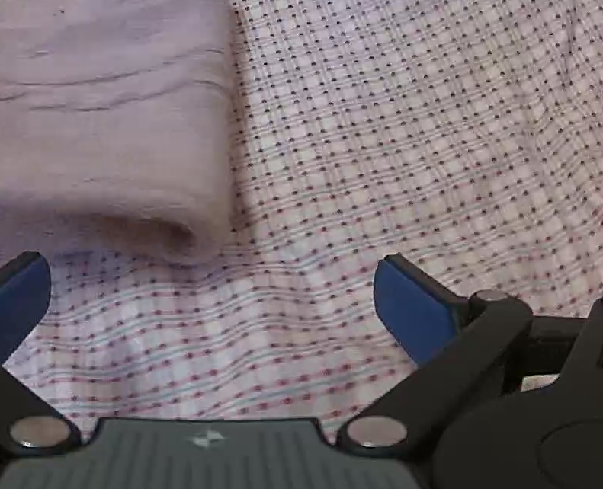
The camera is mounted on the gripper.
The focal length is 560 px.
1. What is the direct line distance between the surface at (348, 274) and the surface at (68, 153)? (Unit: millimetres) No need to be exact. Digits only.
101
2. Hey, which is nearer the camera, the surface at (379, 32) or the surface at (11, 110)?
surface at (11, 110)
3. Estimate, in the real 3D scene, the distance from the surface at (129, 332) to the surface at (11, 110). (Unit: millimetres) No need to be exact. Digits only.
87
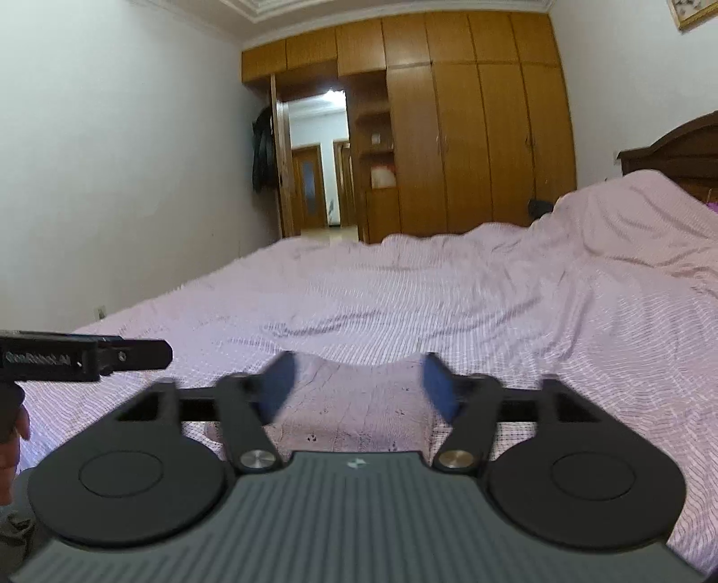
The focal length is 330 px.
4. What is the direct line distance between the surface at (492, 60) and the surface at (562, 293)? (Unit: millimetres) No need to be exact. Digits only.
2718
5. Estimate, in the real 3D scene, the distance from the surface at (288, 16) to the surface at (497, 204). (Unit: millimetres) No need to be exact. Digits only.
2703
